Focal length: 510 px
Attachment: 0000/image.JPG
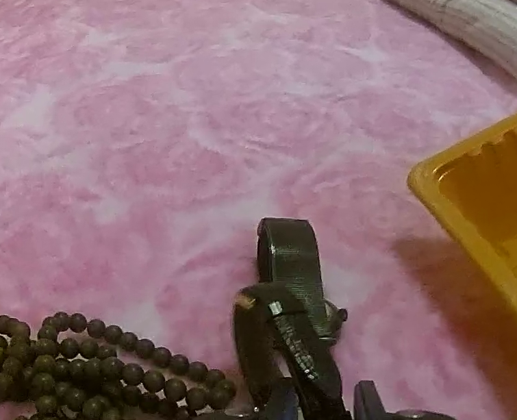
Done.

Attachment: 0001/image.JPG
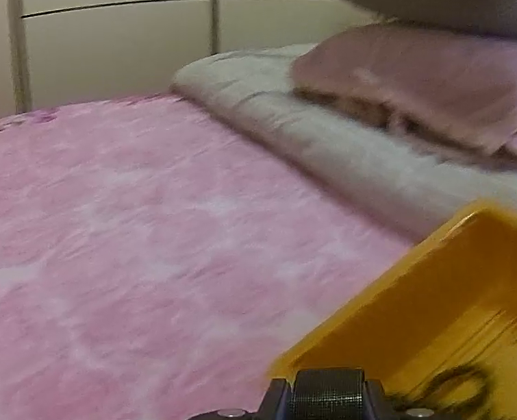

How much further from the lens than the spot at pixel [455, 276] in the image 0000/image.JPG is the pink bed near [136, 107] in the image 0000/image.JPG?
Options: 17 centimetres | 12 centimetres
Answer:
17 centimetres
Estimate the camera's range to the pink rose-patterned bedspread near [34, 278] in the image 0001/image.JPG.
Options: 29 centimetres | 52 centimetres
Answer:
52 centimetres
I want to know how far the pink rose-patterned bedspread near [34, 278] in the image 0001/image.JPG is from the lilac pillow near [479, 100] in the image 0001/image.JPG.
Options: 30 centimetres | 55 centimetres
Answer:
55 centimetres
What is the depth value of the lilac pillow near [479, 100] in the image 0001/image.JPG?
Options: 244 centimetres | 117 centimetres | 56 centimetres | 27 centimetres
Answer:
56 centimetres
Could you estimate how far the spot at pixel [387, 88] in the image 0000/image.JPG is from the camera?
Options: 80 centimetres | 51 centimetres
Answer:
51 centimetres
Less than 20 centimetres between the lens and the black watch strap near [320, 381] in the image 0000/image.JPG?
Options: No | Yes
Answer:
Yes
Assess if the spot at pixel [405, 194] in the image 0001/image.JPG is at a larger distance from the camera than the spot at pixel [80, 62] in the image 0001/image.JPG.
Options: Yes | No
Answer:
No
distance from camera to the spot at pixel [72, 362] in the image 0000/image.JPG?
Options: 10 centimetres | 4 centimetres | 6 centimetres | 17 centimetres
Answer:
17 centimetres
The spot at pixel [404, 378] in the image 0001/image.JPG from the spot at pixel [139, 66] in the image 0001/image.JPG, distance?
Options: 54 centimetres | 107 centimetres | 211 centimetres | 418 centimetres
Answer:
211 centimetres
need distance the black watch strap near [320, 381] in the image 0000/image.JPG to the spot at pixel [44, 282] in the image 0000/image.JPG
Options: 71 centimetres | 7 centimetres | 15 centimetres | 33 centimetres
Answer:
15 centimetres
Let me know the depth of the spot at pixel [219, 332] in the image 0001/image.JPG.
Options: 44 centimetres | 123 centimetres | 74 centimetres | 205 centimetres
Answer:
44 centimetres
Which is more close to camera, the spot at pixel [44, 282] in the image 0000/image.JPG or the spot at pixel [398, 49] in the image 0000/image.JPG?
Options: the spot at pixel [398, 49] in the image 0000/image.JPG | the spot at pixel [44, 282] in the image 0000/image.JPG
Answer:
the spot at pixel [44, 282] in the image 0000/image.JPG
